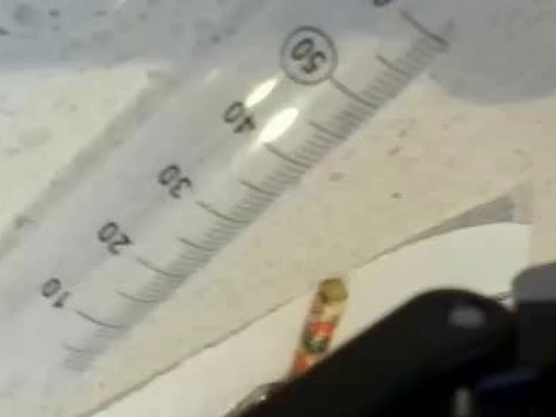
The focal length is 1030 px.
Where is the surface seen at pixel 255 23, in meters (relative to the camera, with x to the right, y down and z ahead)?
(-0.004, -0.034, 0.190)

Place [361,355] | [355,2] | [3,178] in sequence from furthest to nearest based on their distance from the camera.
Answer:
1. [3,178]
2. [355,2]
3. [361,355]

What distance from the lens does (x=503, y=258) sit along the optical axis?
334 mm

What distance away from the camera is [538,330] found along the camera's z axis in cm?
12.4

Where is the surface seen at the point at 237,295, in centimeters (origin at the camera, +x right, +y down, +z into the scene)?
(-1.0, 2.3, 28.9)

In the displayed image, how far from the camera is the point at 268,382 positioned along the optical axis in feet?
1.09

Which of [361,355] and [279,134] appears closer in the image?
[361,355]

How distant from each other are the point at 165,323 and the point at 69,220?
7.9 cm

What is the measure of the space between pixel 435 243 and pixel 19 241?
0.13 meters

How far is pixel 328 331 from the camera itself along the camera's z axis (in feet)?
1.05

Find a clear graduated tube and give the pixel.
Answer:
[255,140]

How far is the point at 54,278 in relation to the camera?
216 mm

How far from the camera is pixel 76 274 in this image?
21.3cm

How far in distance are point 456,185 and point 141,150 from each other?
4.59 inches

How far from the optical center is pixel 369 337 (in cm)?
11.7

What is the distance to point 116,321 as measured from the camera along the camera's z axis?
0.22 m

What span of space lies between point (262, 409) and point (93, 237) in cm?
10.8
